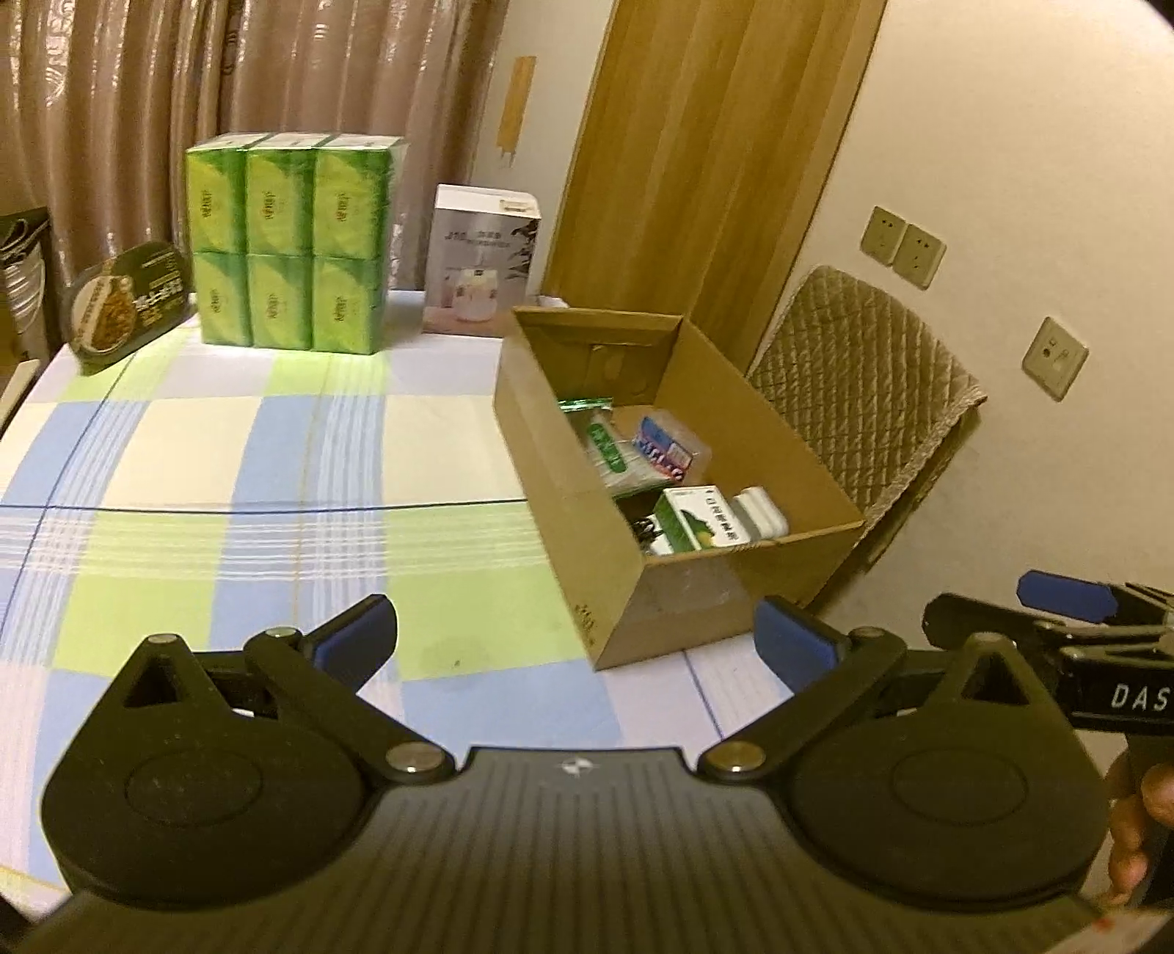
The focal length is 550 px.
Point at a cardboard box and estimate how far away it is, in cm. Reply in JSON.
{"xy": [633, 604], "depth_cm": 32.5}
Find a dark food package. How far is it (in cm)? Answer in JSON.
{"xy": [132, 299], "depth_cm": 48.4}
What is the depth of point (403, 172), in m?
1.270
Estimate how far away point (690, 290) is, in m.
0.923
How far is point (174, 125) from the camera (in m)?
0.912
